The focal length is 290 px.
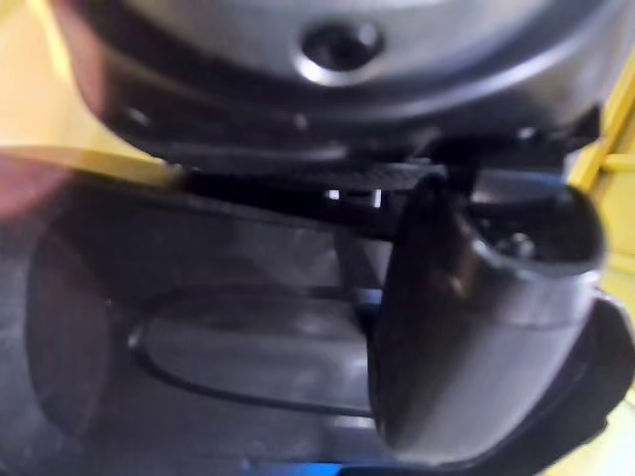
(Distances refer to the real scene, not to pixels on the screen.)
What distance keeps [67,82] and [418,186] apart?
313mm

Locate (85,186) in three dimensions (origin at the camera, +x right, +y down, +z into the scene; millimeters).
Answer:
(-63, -18, 75)

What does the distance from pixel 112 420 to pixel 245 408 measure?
4.6 centimetres

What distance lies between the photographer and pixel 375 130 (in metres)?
0.05

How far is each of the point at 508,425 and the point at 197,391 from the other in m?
0.09

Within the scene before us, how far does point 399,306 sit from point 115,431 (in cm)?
11.1

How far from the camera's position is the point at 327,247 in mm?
83

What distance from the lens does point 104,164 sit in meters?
0.08

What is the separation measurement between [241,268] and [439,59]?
0.07 meters

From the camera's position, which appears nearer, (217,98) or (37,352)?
(217,98)

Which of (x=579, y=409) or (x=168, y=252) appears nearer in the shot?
(x=168, y=252)

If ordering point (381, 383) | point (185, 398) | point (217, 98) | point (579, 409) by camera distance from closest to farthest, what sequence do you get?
1. point (217, 98)
2. point (381, 383)
3. point (185, 398)
4. point (579, 409)

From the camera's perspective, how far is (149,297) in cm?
8.8

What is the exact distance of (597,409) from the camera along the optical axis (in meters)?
0.12

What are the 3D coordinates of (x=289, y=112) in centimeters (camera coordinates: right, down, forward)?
(-0.7, -2.3, 4.7)

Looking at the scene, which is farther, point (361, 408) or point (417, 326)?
point (361, 408)

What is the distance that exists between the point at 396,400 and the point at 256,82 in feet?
0.24

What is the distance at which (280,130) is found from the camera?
4.9 centimetres

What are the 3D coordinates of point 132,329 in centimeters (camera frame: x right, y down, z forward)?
(-6.2, 2.3, 9.2)

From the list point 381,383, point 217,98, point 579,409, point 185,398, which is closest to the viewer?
point 217,98

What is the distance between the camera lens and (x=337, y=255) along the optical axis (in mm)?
84

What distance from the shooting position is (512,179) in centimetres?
5.1

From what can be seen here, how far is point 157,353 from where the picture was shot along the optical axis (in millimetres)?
95
